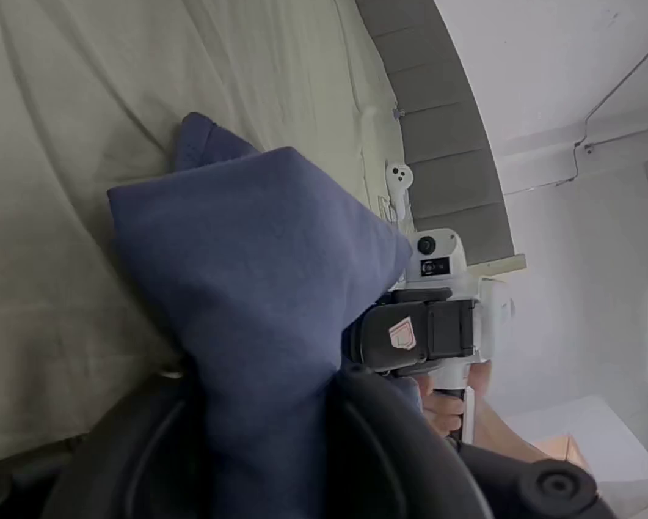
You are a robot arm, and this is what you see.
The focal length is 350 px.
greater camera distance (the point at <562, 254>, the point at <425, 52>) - The point at <562, 254>
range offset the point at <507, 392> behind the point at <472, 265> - 2.34 meters
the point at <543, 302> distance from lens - 3.26 meters
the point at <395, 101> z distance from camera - 1.01 meters
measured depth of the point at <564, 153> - 3.32 meters
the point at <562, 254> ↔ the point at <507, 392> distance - 1.54 meters
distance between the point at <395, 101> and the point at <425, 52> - 0.21 meters
